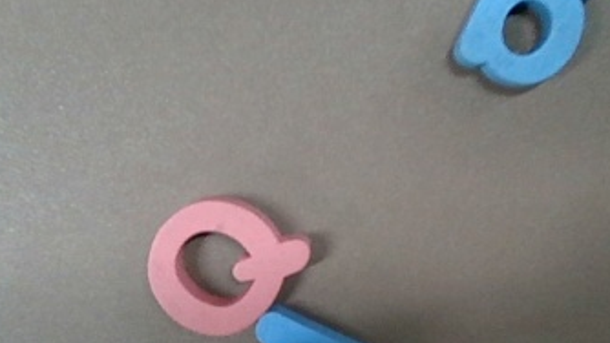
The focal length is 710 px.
- How far should the jaws open to grab the pink round letter? Reply in plain English.
- From the image, the width of the pink round letter is estimated at 3 cm.
- Could you estimate how far the pink round letter is from the camera? Reply in plain English.
- Seen from the camera, the pink round letter lies at a depth of 16 cm.
